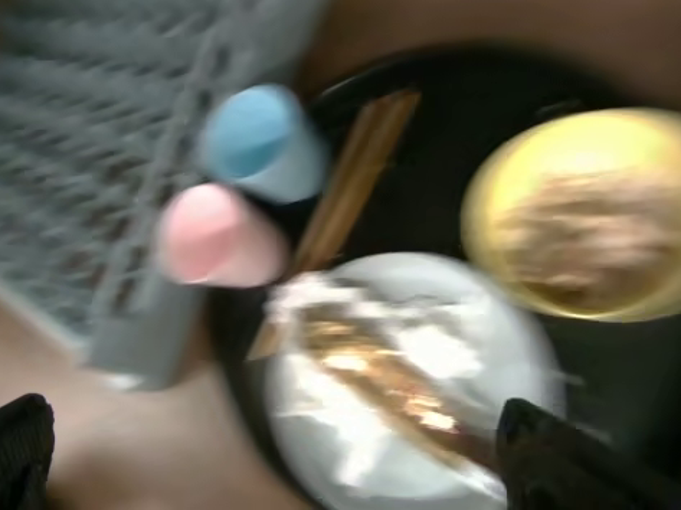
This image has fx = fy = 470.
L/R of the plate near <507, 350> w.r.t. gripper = right
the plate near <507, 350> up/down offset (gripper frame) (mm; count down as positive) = 113
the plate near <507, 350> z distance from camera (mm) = 300
